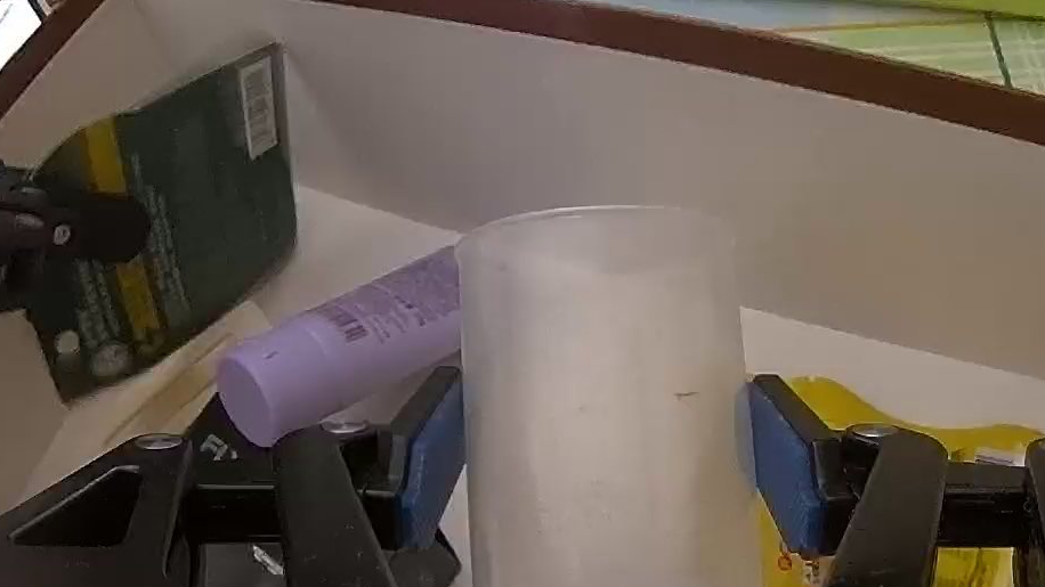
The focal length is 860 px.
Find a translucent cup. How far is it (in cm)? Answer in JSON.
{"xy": [606, 430], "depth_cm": 12.1}
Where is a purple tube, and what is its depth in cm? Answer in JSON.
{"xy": [289, 377], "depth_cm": 21.0}
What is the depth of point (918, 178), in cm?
19.7
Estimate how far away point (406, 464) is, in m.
0.099
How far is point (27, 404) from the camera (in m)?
0.256
